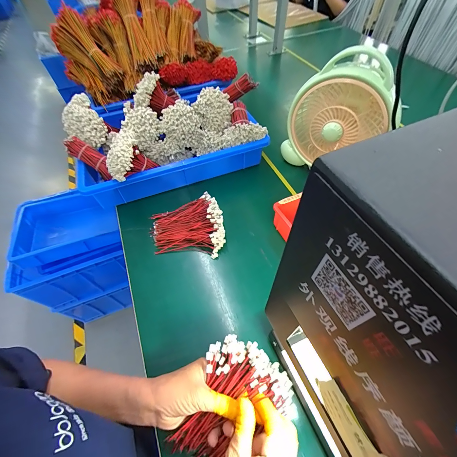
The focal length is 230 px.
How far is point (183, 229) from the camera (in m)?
0.46
